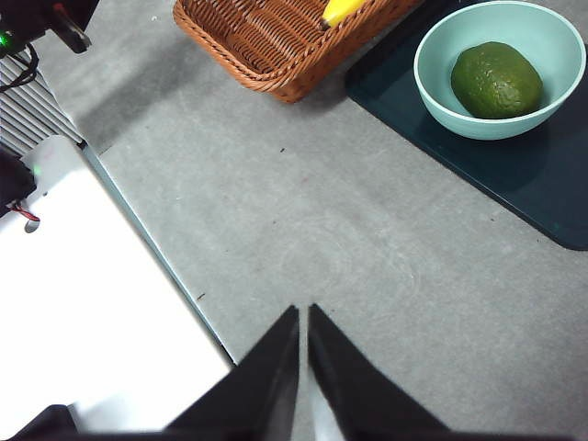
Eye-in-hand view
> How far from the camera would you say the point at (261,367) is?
3.4 in
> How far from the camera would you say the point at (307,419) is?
11.8 in
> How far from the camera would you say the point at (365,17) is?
14.2 in
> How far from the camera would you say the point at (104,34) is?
22.4 in
